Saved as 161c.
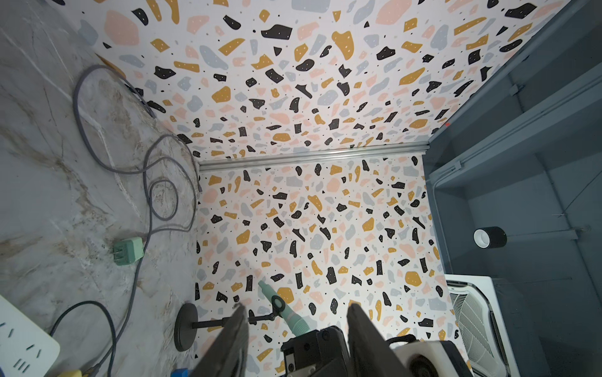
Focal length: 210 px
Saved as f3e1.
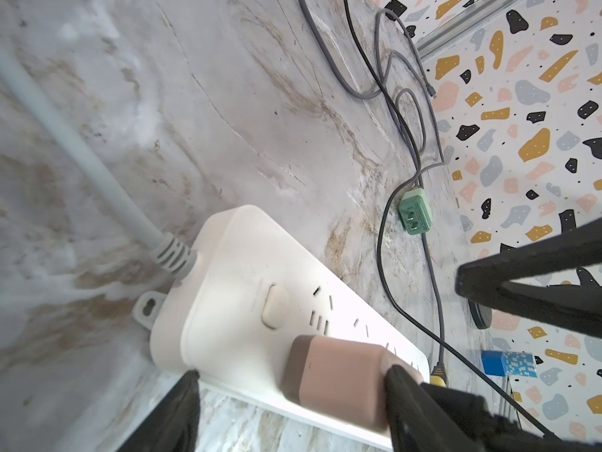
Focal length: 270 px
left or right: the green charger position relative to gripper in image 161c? left
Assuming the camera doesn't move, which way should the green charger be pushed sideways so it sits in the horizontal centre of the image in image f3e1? left
